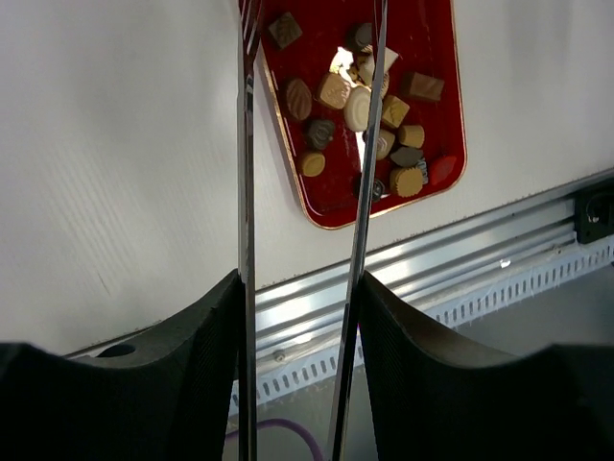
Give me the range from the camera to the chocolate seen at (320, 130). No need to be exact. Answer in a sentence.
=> The chocolate seen at (320, 130) lies at roughly 32 cm from the camera.
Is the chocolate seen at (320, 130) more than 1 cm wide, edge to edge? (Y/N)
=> Y
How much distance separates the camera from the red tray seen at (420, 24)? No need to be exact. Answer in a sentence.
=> In this image, the depth of the red tray seen at (420, 24) is roughly 33 cm.
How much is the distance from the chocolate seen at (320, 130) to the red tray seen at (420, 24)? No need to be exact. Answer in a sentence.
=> The vector from the chocolate seen at (320, 130) to the red tray seen at (420, 24) has a length of 13 cm.
